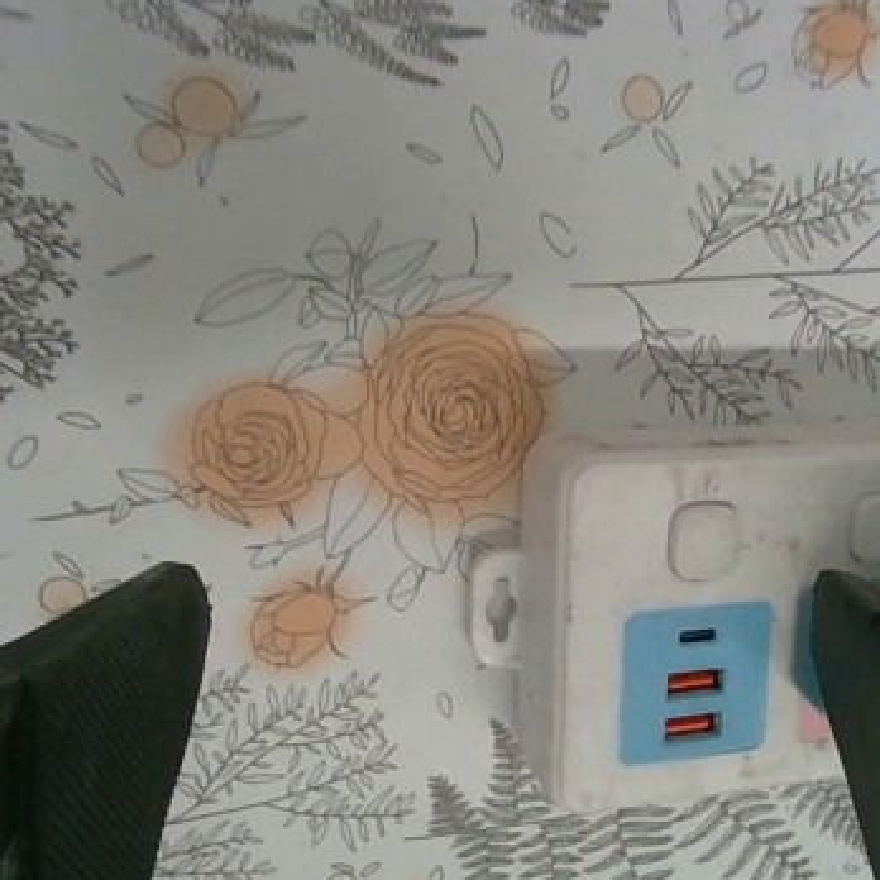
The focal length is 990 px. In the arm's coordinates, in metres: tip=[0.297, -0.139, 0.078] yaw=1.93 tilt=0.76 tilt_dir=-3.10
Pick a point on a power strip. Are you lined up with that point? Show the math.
Power strip: pixel (643, 522)
Spot straight below the gripper: (417, 500)
Offset right in the image ≈ 0.039 m
Offset up in the image ≈ -0.001 m
Image right, in the arm's axes = (cos(yaw), sin(yaw)) = (cos(1.93), sin(1.93)) = (-0.352, 0.936)
Image up, in the arm's axes = (-sin(yaw), cos(yaw)) = (-0.936, -0.352)
Move = offset right × image right + offset up × image up = 0.039 × (-0.352, 0.936) + (-0.001) × (-0.936, -0.352) = (-0.013, 0.037) m
Target = tip + move = (0.297, -0.139) + (-0.013, 0.037) = (0.284, -0.102) m
Length of the move = √((-0.013)² + 0.037²) = 0.039 m
Lined up (within 0.02 m)? 0.039 ≥ 0.02, so no
